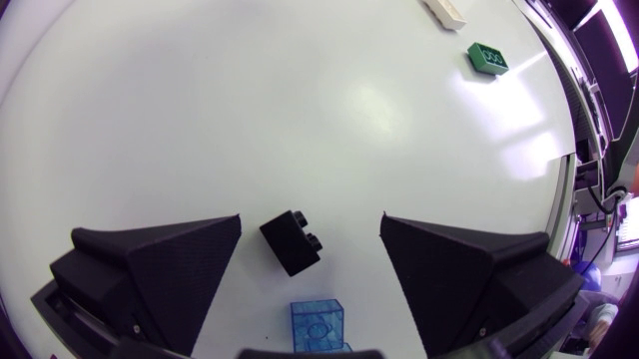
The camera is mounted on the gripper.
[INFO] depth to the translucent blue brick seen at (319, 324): 110 mm
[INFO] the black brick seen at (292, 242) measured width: 20 mm
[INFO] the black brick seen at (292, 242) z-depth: 112 mm
